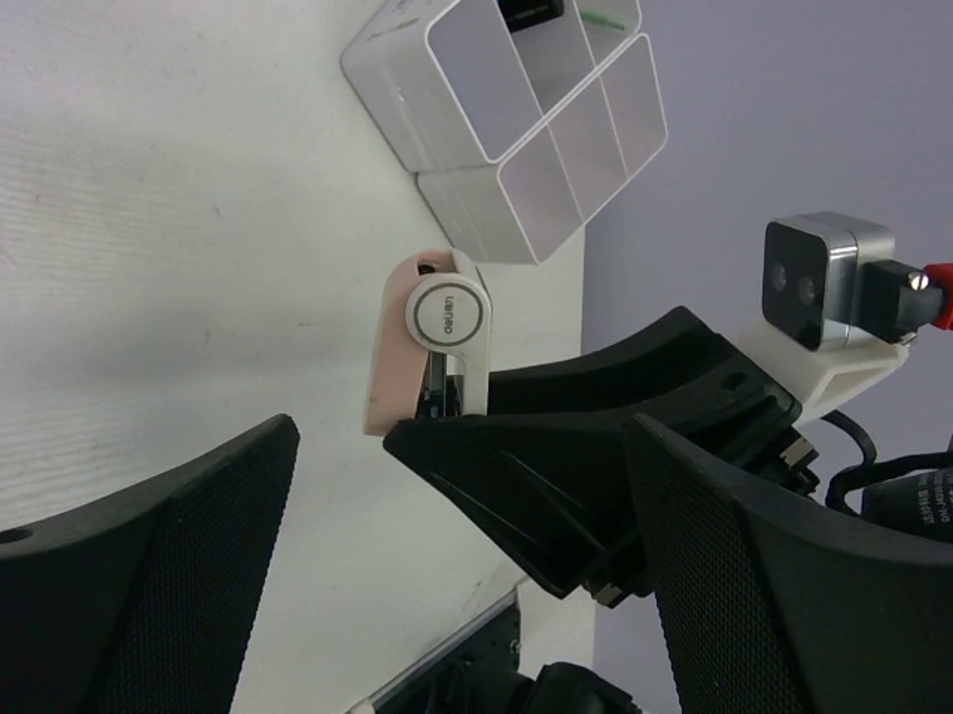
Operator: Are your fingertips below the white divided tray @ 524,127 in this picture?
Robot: yes
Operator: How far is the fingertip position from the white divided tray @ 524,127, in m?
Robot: 0.305
